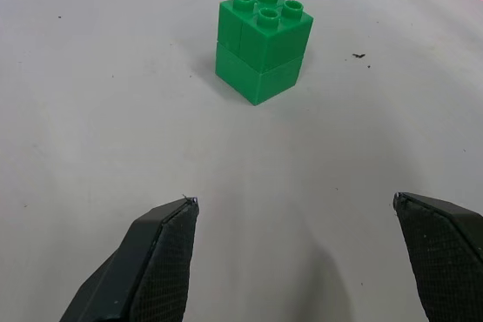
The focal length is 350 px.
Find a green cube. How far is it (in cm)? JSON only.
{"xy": [263, 49], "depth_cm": 15.7}
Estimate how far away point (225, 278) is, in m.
0.119
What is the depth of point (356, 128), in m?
0.187
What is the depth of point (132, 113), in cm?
16.4
